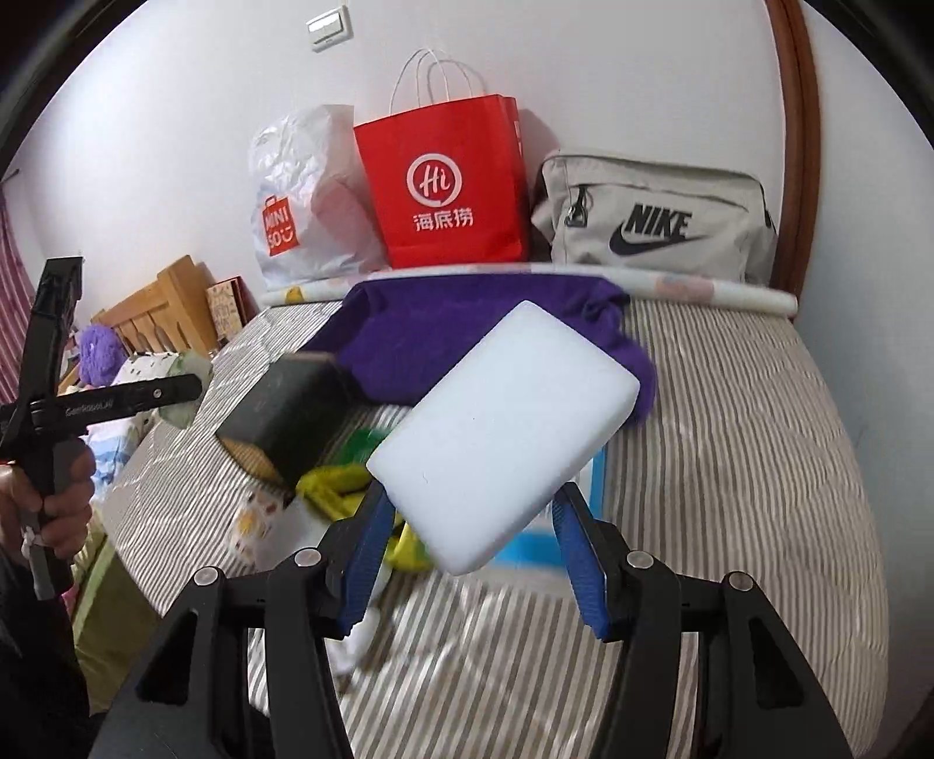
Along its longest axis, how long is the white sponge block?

Based on the photo, the length of the white sponge block is estimated at 80 millimeters.

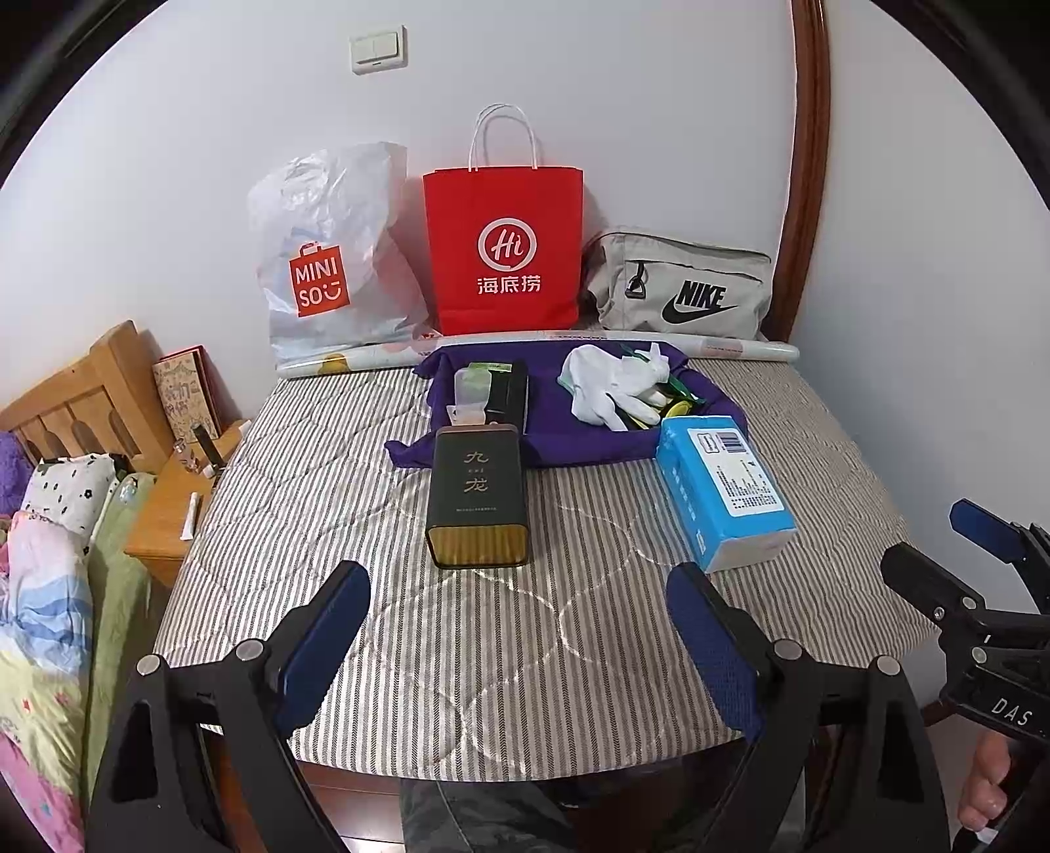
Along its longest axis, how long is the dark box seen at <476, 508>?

Based on the photo, the length of the dark box seen at <476, 508> is estimated at 130 millimeters.

